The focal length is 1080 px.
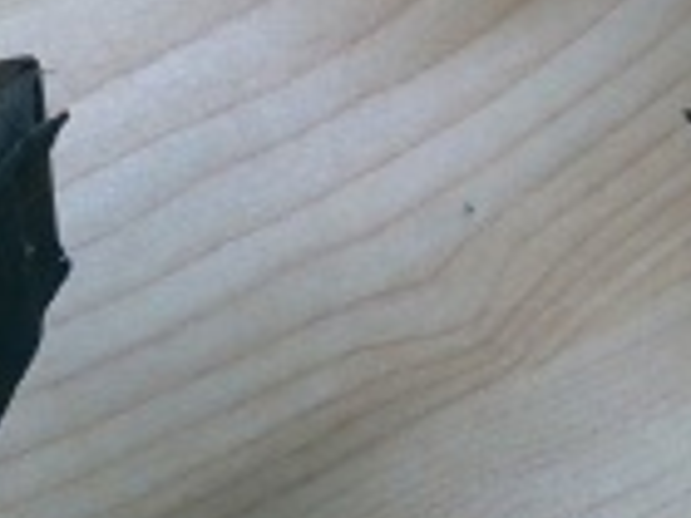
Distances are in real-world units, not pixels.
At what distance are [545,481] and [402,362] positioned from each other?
1.02 inches

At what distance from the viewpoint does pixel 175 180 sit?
16.1 centimetres

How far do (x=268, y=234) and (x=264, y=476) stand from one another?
3.5cm

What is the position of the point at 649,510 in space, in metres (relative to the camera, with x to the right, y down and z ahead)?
(0.043, 0.035, 0.156)

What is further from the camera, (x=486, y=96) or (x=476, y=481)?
(x=486, y=96)

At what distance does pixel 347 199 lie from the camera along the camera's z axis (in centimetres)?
16.5

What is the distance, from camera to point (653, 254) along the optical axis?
17.1 centimetres

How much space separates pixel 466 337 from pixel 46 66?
7.7 centimetres

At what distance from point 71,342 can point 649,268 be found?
89 mm

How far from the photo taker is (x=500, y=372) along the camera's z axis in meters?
0.160

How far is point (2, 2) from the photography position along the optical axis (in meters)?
0.167

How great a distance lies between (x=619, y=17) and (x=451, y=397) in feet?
0.252

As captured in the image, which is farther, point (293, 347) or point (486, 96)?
point (486, 96)

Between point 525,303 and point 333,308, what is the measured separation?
0.097 feet

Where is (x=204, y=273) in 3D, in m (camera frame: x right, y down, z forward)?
(-0.021, 0.002, 0.157)

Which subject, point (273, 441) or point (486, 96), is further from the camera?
point (486, 96)

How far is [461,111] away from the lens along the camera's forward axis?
6.86 inches

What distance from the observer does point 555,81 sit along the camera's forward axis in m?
0.180

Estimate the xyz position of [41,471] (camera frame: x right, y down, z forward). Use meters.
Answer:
(-0.040, 0.028, 0.143)

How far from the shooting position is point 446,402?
15.6 cm

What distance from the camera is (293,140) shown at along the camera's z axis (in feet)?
0.548
